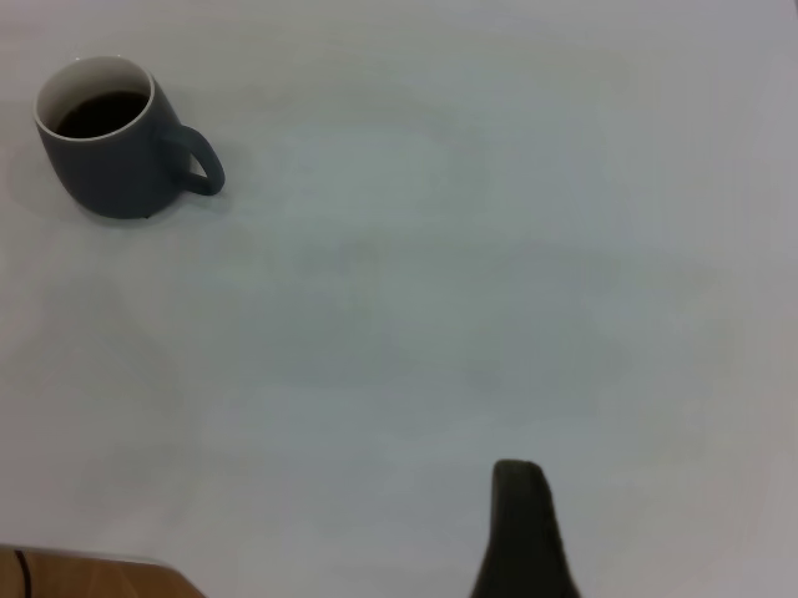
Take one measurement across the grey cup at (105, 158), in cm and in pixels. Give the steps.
Real span ≈ 10.1 cm
Edges: (67, 191), (170, 104)
Apparent span = √((170 - 67)² + (191 - 104)²) = 135 px
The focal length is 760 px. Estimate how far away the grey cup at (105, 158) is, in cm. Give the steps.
Distance = focal length · real span / apparent span = 760 · 10.1 / 135 = 56.9 cm
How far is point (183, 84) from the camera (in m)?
0.642
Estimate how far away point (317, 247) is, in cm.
56.1
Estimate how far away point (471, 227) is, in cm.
57.3
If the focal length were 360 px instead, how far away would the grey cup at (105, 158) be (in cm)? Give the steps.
Distance = focal length · real span / apparent span = 360 · 10.1 / 135 = 26.9 cm
